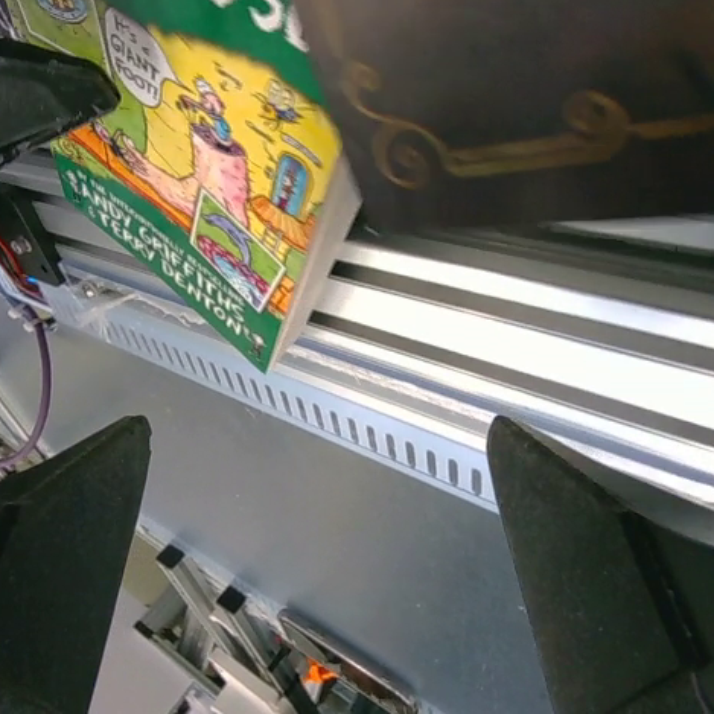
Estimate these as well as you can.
**Question:** If the gripper were to line up with the dark book at pixel [547, 90], would it shift left or right?
**Answer:** Right.

